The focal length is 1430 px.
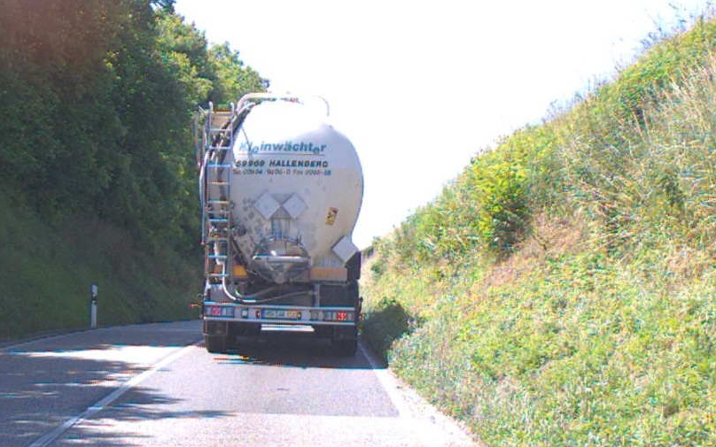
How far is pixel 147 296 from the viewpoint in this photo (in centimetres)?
5081

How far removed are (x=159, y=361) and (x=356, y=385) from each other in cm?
413

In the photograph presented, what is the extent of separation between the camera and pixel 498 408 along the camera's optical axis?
11545 mm

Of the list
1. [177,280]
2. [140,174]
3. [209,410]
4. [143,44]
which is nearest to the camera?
[209,410]

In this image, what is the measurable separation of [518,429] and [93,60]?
107 feet

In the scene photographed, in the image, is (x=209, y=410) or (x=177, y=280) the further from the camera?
(x=177, y=280)

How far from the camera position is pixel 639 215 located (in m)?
13.5

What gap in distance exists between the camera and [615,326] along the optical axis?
11.7 m

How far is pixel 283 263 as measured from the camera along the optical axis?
20828mm

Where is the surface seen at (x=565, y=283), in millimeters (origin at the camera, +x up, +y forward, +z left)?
(-569, 14294, -2052)

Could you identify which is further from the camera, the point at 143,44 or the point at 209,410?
the point at 143,44

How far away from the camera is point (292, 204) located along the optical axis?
21087 mm

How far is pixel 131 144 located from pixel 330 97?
35.9 meters

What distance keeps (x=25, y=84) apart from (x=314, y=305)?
19.4 metres

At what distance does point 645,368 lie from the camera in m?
10.5

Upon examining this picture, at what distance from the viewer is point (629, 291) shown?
12152 mm

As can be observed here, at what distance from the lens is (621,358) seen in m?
11.0

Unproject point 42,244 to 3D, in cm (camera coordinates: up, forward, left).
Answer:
(-57, 3926, 874)

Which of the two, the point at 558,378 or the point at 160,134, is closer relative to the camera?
the point at 558,378

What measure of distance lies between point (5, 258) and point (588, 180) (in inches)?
882

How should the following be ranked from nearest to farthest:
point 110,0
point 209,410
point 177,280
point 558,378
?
point 558,378 < point 209,410 < point 110,0 < point 177,280

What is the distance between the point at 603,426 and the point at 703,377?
75 centimetres

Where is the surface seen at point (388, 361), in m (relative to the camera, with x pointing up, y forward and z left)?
(-1.92, 20.88, -0.44)
